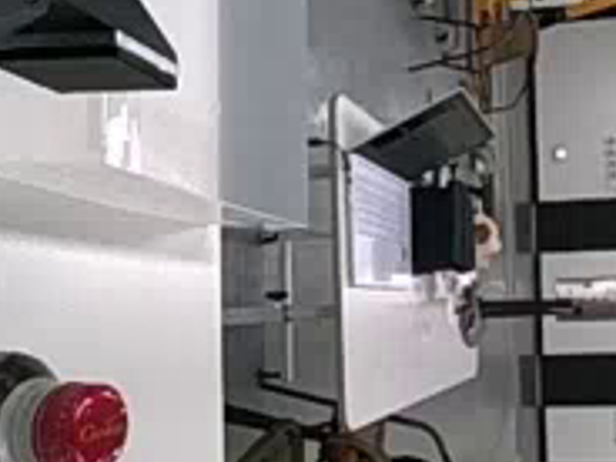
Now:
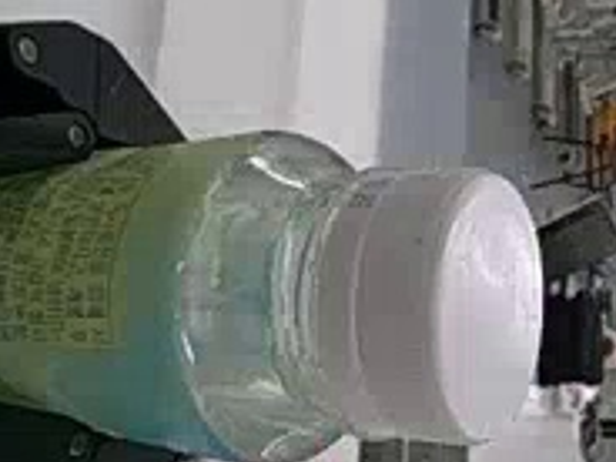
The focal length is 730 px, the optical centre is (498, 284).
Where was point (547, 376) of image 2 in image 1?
[420, 265]
